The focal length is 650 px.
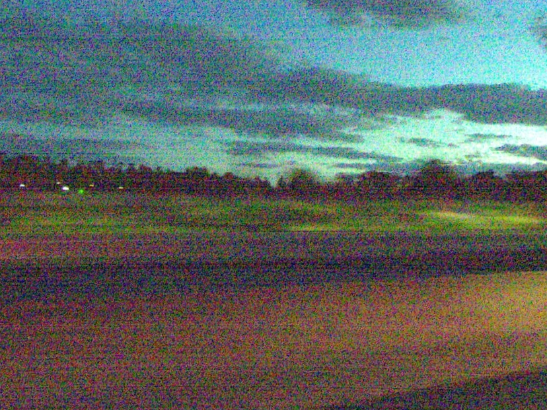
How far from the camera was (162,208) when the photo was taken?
28.3 meters

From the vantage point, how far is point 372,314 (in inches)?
201

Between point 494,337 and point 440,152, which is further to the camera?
point 440,152

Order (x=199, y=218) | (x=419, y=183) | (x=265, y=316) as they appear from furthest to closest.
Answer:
(x=419, y=183), (x=199, y=218), (x=265, y=316)

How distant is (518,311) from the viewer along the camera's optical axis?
242 inches

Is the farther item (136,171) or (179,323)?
(136,171)

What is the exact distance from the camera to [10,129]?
1424 cm

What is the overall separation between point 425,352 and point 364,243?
53.3ft

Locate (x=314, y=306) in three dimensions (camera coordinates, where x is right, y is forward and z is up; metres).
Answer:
(0.29, 4.78, -0.71)

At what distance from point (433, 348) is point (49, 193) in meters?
23.0

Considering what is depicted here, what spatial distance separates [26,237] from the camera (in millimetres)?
19362

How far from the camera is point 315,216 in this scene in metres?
31.6

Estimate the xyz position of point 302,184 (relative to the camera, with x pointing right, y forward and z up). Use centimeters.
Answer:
(175, 4252, 128)

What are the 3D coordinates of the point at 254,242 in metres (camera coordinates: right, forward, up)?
(-0.62, 20.30, -1.13)

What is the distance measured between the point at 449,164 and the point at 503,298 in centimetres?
4569

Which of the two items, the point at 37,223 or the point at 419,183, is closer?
the point at 37,223

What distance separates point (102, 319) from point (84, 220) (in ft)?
71.1

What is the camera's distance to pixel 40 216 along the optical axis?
24319 mm

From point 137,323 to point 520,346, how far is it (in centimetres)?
360

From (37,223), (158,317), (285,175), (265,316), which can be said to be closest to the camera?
(158,317)

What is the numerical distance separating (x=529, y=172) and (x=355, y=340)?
56507 mm

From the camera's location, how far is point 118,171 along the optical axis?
36348mm

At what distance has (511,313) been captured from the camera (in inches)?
241
